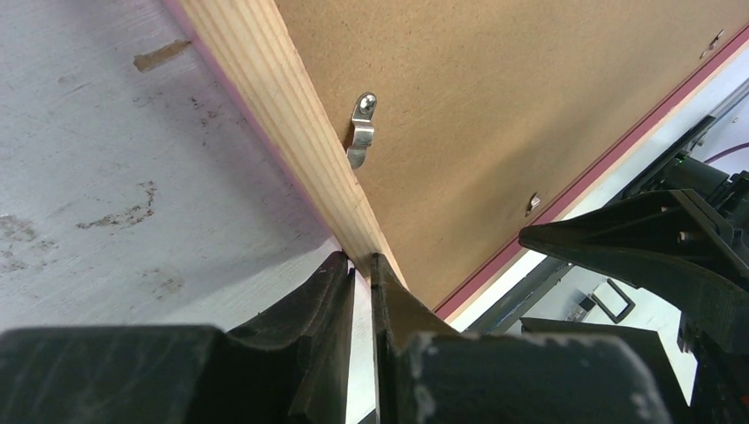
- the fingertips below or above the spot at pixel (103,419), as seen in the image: Above.
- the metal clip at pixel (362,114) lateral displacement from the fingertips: Right by 0.2 centimetres.
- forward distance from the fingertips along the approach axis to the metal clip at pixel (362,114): 1.6 centimetres.
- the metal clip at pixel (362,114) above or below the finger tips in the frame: Above.
